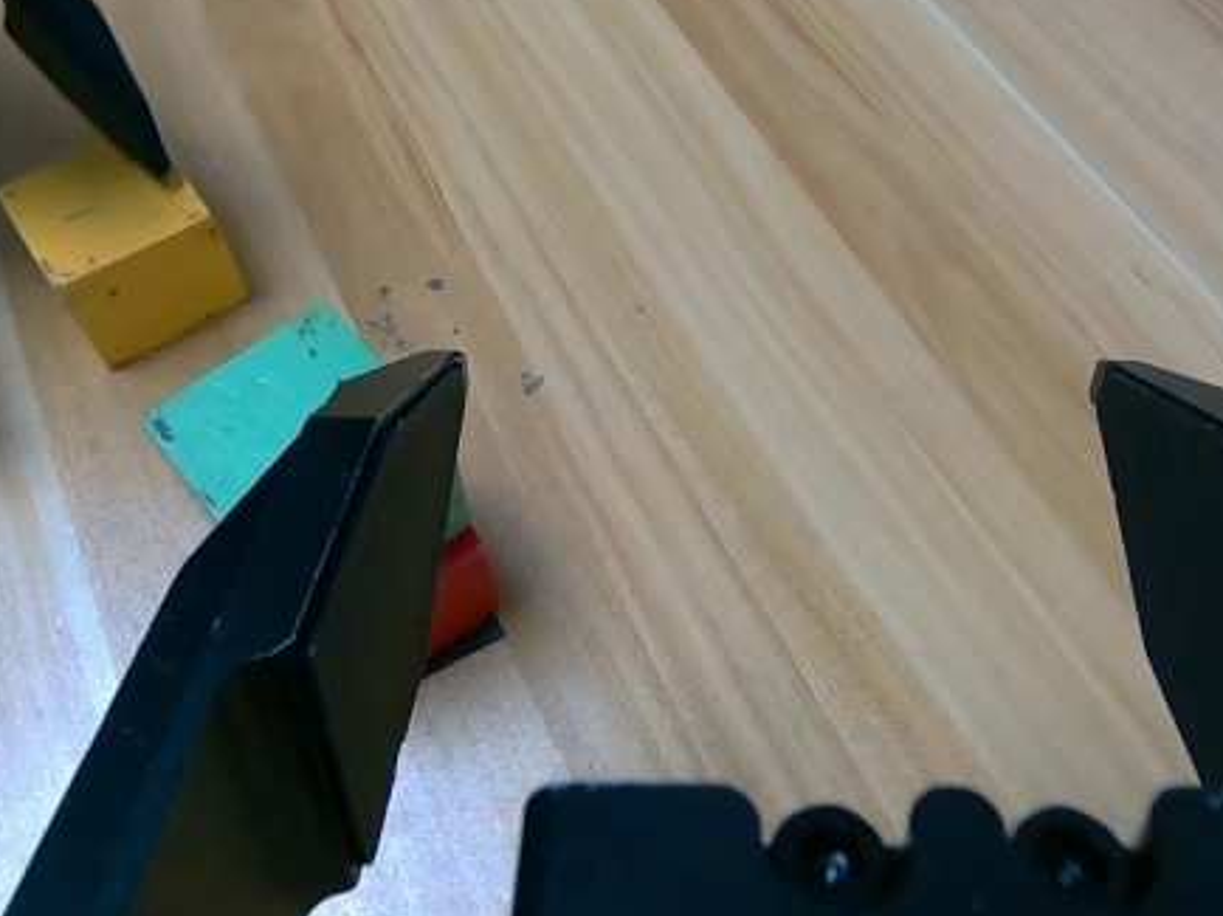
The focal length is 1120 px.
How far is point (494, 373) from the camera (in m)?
0.299
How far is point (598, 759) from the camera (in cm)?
24.4
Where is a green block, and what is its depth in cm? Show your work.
Pixel: (229, 424)
Edge pixels: (179, 472), (340, 317)
Size in pixels = sqrt((340 - 179)^2 + (472 - 317)^2) = 223 px
Actual size ≈ 4.3 cm
Depth = focal length * actual size / size in pixels = 1120 * 4.3 / 223 = 21.6 cm
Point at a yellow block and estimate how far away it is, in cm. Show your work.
Pixel: (128, 243)
Edge pixels: (78, 159), (177, 336)
Size in pixels = sqrt((177 - 78)^2 + (336 - 159)^2) = 203 px
Actual size ≈ 5.1 cm
Depth = focal length * actual size / size in pixels = 1120 * 5.1 / 203 = 28.1 cm
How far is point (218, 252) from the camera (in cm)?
28.9
